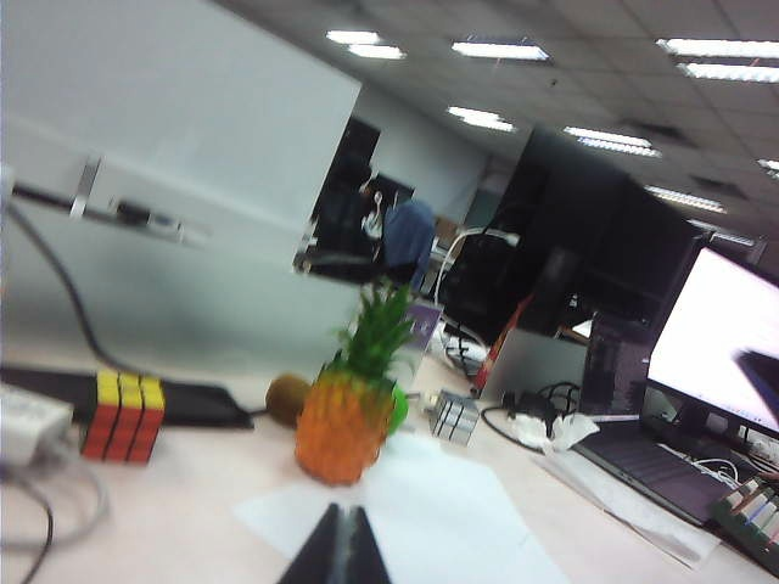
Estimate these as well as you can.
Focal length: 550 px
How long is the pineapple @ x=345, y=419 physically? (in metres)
About 0.217 m, I think.
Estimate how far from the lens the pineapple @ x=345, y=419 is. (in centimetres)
Looks like 57.9 cm.
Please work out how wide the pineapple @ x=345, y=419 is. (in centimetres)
8.2 cm wide.
